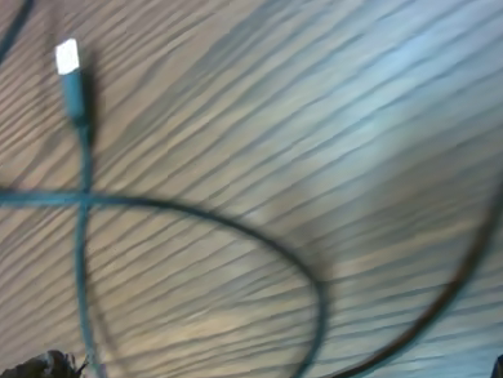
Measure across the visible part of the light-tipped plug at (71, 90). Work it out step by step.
Actual size: about 4.3 cm
Edge pixels: (65, 42), (77, 126)
Size in pixels = sqrt((77 - 65)^2 + (126 - 42)^2) = 85 px
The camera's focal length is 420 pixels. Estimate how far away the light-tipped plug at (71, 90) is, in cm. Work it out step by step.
Depth = focal length * actual size / size in pixels = 420 * 4.3 / 85 = 21.2 cm
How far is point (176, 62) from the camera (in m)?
0.193
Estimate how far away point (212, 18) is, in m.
0.183
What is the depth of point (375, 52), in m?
0.164
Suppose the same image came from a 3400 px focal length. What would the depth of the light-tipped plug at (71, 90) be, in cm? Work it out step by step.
Depth = focal length * actual size / size in pixels = 3400 * 4.3 / 85 = 172.0 cm
